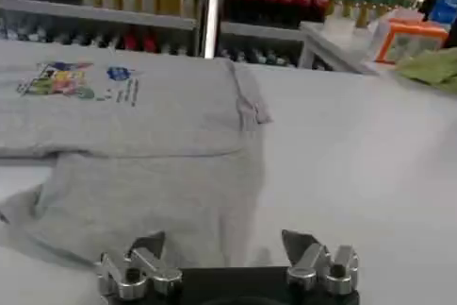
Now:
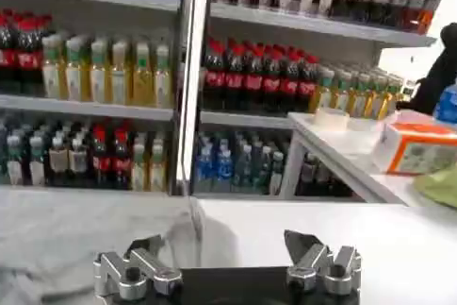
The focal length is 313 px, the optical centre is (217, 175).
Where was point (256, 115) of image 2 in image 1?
[272, 26]
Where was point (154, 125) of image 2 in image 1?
[178, 35]
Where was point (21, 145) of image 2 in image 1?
hidden
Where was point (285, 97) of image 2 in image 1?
[299, 9]
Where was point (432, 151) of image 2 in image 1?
[416, 41]
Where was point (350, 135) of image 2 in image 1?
[354, 40]
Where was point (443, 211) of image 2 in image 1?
[411, 82]
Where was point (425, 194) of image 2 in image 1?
[403, 74]
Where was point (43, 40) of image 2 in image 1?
out of view
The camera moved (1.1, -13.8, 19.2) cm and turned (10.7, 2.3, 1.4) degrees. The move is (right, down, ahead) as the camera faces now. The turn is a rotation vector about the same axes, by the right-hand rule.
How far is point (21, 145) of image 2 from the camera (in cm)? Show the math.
Match in image 1: hidden, so can't triangulate
Depth ≈ 110.5 cm
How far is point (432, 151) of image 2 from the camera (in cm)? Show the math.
Match in image 1: (416, 41)
Lens distortion: small
Without the rotation = (416, 41) rotated by (-10.7, -2.3, -1.4) degrees = (385, 104)
Parallax in x = 385 − 432 = -47 px
Pixels from centre = 385 − 217 = 168 px
Depth = (focal length × move right − pixels from centre × move ahead) / parallax = (313 × 1.1 − 168 × 19.2) / (-47) = (344.3 − 3225.6) / (-47) = -2881.3 / (-47) = 61.3 cm
